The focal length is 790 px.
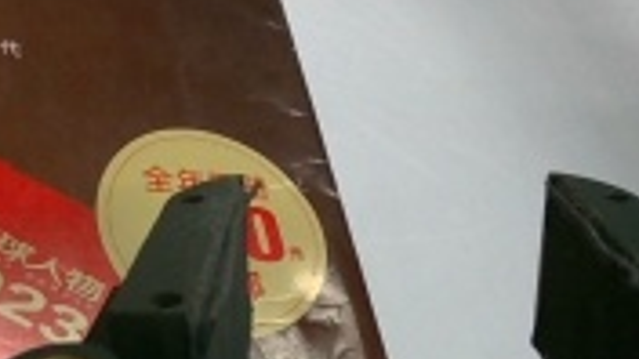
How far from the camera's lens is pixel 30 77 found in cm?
14.0

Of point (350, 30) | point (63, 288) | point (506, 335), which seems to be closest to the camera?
point (63, 288)

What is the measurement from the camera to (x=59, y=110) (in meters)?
0.140

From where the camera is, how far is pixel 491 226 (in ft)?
0.658

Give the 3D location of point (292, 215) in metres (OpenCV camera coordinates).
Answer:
(-0.005, 0.007, 0.155)

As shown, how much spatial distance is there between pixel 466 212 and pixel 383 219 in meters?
0.030

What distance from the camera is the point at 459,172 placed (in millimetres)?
206

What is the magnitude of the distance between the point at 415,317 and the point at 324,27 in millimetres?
83

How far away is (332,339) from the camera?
143mm

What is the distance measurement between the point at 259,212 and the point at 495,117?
10.7cm

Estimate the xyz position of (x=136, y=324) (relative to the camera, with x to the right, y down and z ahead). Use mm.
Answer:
(-16, 13, 71)

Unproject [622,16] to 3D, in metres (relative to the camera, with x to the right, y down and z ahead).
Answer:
(0.138, -0.074, 0.354)

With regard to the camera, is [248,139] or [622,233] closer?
[622,233]

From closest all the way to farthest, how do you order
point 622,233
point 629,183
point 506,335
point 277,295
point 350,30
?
point 622,233 → point 277,295 → point 506,335 → point 350,30 → point 629,183

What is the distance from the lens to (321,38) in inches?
7.98

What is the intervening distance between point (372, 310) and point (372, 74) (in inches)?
3.00

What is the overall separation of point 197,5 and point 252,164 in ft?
0.140

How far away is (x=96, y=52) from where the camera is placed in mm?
152

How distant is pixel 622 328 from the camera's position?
79mm

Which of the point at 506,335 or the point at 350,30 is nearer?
the point at 506,335

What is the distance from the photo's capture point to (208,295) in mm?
77

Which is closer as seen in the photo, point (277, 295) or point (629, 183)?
point (277, 295)

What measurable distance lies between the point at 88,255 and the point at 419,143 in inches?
3.96
